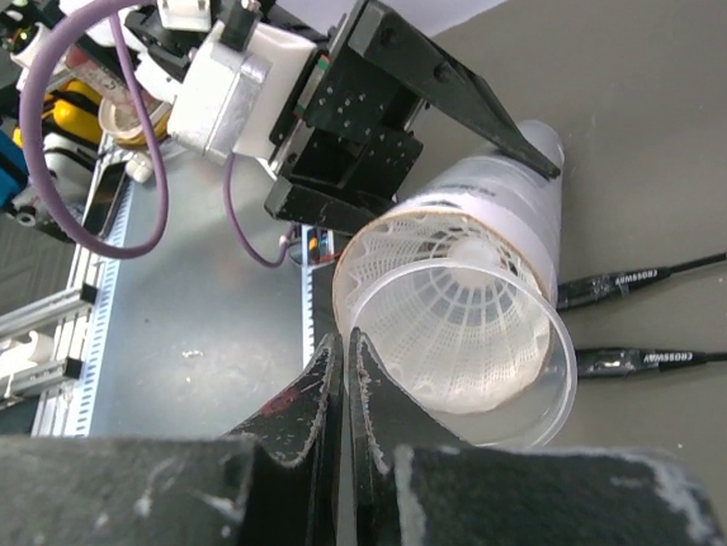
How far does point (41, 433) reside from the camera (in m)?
0.70

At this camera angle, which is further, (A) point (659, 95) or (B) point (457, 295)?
(A) point (659, 95)

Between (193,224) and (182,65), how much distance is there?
44.6cm

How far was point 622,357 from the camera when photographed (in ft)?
1.26

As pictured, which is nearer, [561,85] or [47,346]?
[561,85]

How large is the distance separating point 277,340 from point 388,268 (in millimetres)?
425

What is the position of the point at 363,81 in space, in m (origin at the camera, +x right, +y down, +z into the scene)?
(0.000, -0.091, 0.238)

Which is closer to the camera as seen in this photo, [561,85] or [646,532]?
[646,532]

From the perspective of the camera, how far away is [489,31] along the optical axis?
2.048ft

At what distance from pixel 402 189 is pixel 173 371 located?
367 millimetres

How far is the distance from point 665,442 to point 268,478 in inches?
16.61

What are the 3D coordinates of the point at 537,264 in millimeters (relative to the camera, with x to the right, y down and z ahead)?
(50, -2, 143)

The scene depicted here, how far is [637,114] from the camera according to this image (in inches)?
19.03

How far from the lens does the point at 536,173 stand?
0.25 metres

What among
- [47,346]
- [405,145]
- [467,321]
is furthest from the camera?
[47,346]

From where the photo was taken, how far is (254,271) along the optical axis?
2.086 feet

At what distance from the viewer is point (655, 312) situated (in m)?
0.41

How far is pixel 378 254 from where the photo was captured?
0.544 ft

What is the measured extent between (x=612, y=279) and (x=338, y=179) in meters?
0.26

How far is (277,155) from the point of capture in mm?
249

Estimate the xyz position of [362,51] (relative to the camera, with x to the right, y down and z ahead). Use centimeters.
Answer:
(-0.1, -9.4, 21.1)

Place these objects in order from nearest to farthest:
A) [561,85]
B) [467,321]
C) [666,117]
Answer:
[467,321] < [666,117] < [561,85]

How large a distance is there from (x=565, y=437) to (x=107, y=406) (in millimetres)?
569
